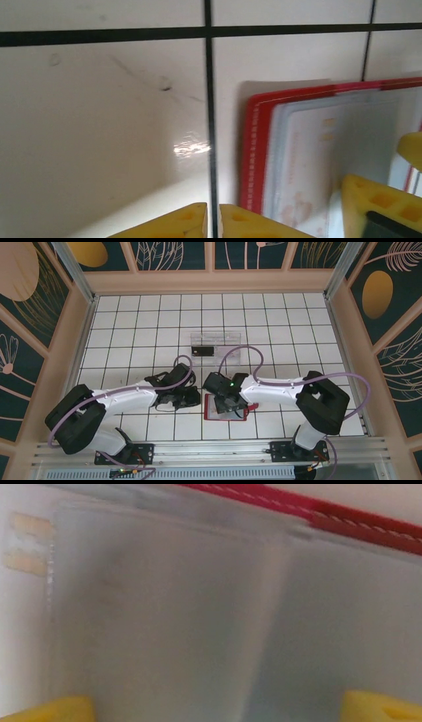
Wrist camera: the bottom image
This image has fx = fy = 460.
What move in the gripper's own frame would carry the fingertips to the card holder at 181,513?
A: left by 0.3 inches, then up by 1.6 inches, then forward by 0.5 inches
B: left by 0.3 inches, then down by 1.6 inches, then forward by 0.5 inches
A: left by 0.3 inches, then up by 1.6 inches, then forward by 0.5 inches

